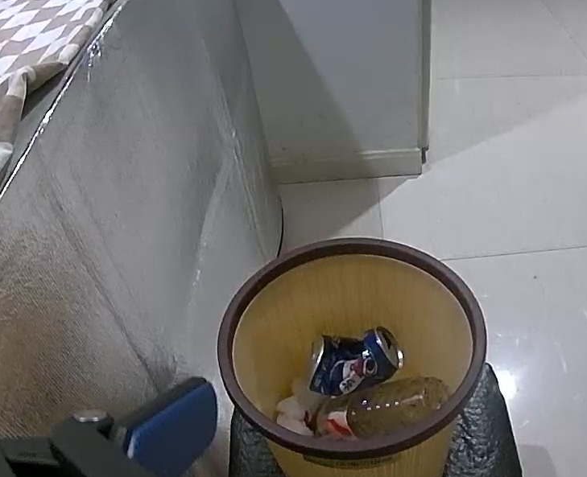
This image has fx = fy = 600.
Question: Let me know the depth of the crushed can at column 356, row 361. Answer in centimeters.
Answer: Maybe 65.5 centimeters.

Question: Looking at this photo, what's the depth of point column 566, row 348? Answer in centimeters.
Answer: It's 107.3 centimeters away.

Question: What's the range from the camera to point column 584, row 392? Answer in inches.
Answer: Around 39.2 inches.

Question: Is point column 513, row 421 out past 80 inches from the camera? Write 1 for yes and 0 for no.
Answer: 0

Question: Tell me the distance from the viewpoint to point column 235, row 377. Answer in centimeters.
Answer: Depth: 54.2 centimeters.

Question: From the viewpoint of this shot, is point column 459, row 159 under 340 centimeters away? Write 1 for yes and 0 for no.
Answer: 1

